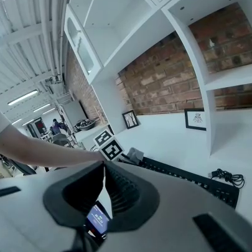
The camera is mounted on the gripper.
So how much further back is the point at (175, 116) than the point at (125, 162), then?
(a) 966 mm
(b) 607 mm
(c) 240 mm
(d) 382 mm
(c)
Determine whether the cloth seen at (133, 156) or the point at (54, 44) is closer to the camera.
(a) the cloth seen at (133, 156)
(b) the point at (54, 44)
(a)
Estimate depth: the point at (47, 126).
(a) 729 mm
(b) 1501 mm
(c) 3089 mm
(c)
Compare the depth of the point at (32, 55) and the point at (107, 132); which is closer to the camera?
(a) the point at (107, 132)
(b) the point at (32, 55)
(a)
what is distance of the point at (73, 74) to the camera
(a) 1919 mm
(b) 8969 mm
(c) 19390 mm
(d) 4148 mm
(a)
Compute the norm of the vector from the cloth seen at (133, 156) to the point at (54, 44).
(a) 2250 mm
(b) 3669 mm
(a)
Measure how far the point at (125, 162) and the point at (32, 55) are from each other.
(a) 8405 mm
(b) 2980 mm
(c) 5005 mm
(b)
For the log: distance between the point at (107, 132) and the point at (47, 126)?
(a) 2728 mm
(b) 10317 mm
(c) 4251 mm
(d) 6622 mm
(c)
